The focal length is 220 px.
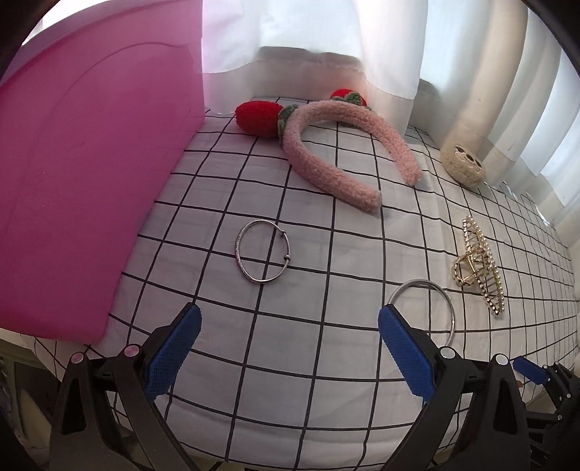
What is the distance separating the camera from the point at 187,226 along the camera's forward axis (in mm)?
178

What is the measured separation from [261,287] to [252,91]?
0.304 meters

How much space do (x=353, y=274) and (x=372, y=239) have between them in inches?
1.55

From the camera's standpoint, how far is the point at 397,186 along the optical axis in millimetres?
218

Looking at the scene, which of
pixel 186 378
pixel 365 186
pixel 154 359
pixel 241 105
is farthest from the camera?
pixel 241 105

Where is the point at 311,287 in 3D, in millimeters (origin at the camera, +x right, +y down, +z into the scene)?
(15, 33, 160)

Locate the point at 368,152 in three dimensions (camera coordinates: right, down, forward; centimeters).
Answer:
(9.4, -10.8, 24.1)

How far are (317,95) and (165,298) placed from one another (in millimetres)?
339

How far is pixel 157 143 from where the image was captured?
0.160m

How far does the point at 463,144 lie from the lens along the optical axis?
8.85 inches

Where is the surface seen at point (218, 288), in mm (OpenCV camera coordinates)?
(-52, 34, 155)

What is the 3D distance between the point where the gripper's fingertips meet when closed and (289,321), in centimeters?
2.6

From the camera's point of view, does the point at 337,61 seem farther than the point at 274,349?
Yes

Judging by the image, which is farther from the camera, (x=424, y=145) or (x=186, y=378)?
(x=424, y=145)

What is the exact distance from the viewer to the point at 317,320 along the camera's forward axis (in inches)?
5.85

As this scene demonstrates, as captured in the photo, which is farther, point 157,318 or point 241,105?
point 241,105

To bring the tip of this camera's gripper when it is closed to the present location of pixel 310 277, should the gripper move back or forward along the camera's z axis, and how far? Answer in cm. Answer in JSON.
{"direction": "forward", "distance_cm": 3.4}

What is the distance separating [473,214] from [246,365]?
305 mm

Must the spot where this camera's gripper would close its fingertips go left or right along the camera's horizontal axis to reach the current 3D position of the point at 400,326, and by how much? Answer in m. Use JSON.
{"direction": "right", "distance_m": 0.049}

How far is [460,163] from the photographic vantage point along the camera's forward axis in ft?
0.695

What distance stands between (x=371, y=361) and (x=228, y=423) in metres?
0.109

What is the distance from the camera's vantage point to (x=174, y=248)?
6.57 inches

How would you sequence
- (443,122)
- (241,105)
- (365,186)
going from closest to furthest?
(365,186) → (241,105) → (443,122)

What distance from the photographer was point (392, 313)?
0.096 m

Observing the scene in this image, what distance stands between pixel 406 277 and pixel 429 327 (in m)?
0.048

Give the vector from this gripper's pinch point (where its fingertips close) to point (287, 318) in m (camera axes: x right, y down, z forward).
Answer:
(-0.002, 0.018, 0.018)

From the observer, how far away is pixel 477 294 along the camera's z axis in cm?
16.4
